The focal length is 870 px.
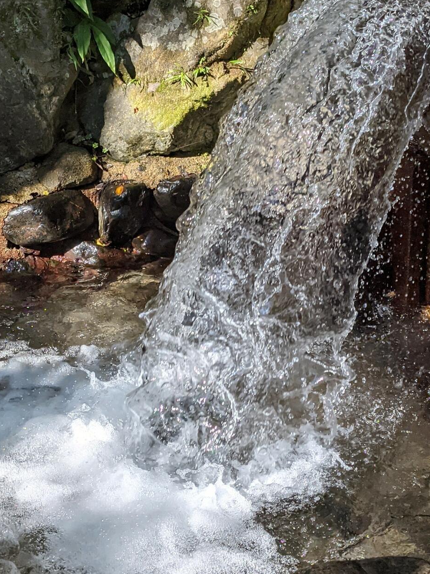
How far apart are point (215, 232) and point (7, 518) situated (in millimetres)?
2144

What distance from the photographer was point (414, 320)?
18.1ft

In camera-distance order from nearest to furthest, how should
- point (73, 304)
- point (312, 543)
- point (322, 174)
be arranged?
point (312, 543), point (322, 174), point (73, 304)

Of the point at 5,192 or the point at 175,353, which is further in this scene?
the point at 5,192

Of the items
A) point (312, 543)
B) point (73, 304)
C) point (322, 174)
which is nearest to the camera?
point (312, 543)

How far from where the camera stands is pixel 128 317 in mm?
6111

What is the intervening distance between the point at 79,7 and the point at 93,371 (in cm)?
335

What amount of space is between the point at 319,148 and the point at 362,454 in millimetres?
1775

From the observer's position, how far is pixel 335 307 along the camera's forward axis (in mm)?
5394

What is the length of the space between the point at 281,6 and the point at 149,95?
1.32m

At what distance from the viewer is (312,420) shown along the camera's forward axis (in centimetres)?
480

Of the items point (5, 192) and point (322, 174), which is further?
point (5, 192)

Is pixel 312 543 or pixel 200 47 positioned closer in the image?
pixel 312 543

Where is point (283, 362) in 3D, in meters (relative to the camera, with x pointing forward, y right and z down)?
(5.12, 0.40, 0.44)

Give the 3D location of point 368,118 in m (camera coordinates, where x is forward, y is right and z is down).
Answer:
(4.94, 0.86, -0.95)

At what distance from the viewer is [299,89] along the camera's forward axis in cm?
512

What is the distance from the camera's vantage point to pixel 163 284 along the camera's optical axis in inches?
229

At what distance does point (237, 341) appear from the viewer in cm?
514

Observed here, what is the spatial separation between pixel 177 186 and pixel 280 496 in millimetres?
3276

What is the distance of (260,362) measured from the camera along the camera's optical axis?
5.08m

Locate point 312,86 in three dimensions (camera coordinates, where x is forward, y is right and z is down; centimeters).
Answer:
(505, 56, -115)

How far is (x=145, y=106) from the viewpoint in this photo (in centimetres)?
726

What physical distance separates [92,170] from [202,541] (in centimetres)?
403
